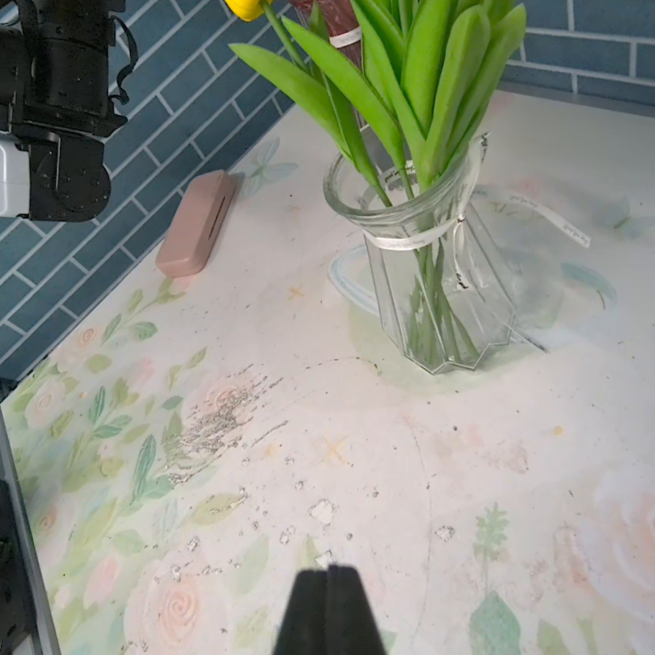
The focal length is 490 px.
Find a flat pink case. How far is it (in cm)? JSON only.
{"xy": [196, 222], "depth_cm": 65.9}
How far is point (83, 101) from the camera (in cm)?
37.5
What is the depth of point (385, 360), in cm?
44.9
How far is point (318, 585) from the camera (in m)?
0.12
